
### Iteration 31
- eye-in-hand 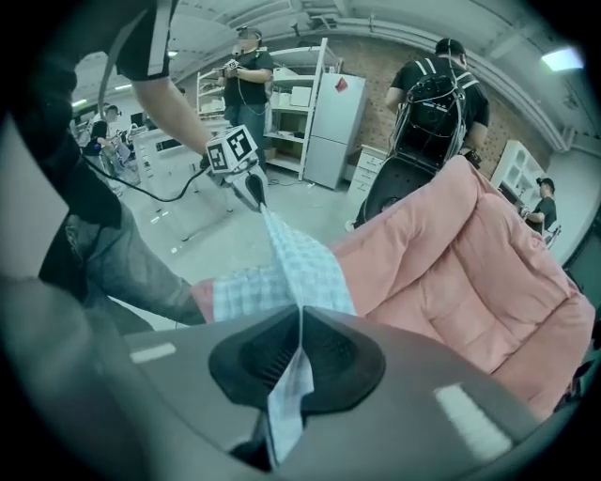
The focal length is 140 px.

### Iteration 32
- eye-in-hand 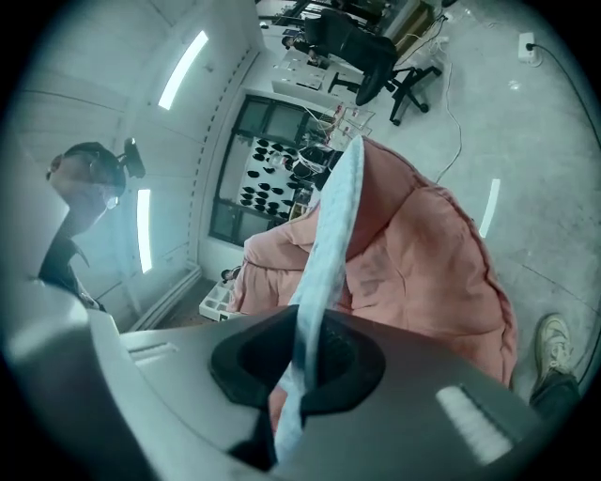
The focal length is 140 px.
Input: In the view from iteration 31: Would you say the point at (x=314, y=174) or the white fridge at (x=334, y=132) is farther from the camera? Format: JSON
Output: {"estimate": "point at (x=314, y=174)"}
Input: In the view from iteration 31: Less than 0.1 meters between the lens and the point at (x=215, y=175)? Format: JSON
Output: {"estimate": false}
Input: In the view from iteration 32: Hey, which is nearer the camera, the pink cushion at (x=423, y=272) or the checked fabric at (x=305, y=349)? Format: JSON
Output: {"estimate": "checked fabric"}
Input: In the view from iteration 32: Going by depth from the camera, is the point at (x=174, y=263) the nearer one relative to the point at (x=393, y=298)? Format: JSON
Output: {"estimate": false}
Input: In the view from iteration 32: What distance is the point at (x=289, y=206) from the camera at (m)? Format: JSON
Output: {"estimate_m": 3.25}
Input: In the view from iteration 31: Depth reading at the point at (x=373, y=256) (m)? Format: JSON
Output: {"estimate_m": 0.26}
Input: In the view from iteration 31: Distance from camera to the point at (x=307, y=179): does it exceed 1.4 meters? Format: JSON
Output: {"estimate": true}
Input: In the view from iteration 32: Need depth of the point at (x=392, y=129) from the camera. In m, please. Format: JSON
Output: {"estimate_m": 1.12}
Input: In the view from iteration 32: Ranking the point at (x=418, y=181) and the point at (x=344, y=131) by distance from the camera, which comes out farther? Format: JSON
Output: {"estimate": "point at (x=344, y=131)"}
